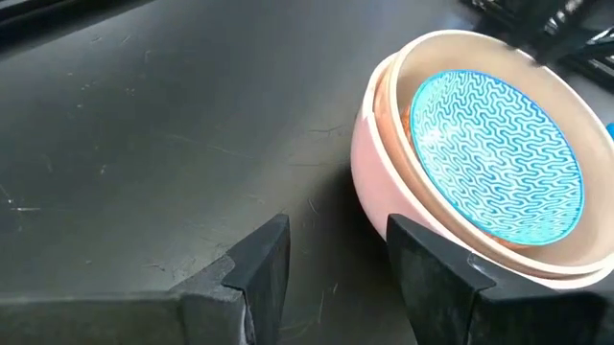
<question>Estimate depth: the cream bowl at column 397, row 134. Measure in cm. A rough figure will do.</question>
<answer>The cream bowl at column 397, row 134 sits 16cm from the camera.</answer>
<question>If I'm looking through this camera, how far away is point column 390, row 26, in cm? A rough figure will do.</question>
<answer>The camera is separated from point column 390, row 26 by 42cm.</answer>
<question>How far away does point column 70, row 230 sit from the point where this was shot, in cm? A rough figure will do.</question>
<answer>In camera coordinates, point column 70, row 230 has a depth of 19cm.</answer>
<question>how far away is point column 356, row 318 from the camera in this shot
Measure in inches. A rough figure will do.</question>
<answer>From the viewpoint of this photo, point column 356, row 318 is 8in away.</answer>
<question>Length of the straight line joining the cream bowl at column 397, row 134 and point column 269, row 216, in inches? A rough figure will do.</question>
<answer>Measured point to point, the cream bowl at column 397, row 134 and point column 269, row 216 are 5in apart.</answer>
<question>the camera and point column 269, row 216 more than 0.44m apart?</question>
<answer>no</answer>
